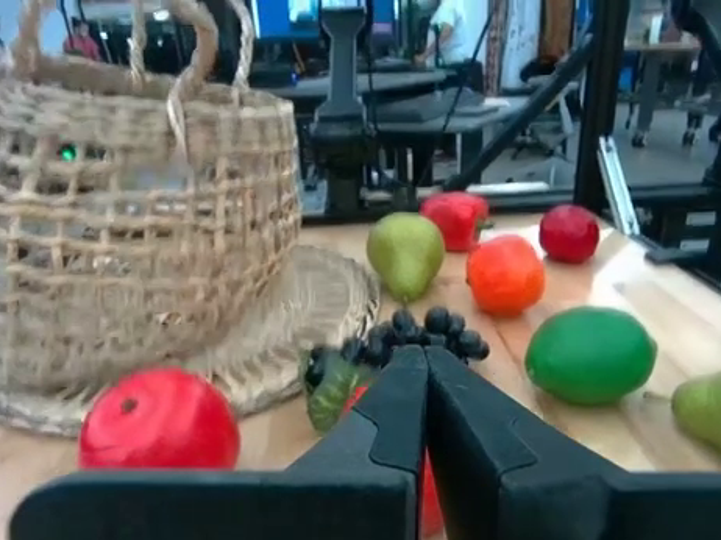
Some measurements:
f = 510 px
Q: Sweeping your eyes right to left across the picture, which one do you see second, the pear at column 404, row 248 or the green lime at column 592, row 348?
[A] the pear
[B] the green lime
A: A
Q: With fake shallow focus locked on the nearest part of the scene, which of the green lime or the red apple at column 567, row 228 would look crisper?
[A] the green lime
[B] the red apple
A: A
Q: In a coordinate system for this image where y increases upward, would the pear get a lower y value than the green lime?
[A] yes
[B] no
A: B
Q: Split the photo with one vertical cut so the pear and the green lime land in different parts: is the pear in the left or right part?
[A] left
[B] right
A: A
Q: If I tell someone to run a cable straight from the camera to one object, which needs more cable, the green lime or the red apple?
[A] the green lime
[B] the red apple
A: B
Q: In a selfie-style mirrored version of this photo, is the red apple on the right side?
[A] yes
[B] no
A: B
